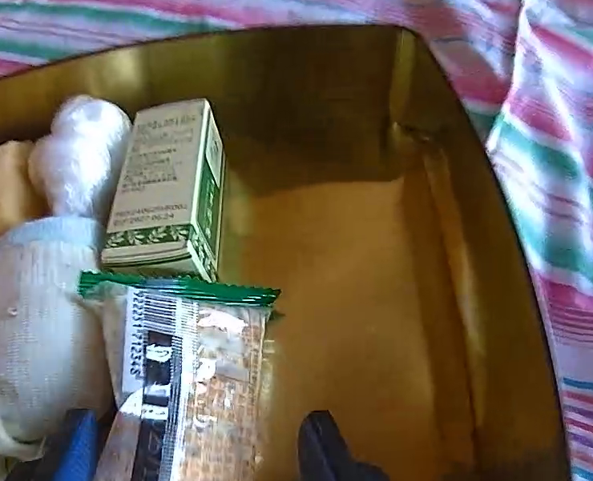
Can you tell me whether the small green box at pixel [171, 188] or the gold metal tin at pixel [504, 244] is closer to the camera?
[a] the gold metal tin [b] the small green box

a

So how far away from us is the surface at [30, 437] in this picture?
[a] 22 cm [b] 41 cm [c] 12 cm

c

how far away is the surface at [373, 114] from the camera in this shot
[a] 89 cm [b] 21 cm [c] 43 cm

b

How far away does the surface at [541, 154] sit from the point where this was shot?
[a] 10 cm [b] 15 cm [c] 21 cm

c

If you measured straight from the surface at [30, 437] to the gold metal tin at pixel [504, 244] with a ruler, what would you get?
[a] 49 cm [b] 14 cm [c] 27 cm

b

